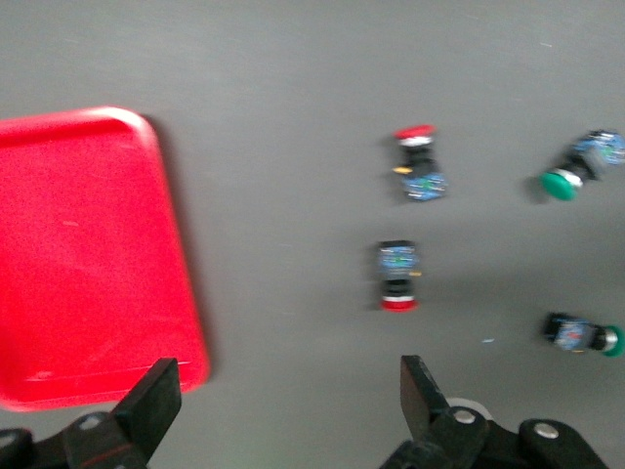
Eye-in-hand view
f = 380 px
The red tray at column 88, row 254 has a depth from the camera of 44 centimeters.
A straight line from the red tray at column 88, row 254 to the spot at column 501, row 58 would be 51 centimeters long.
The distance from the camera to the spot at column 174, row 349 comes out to 47 centimeters.
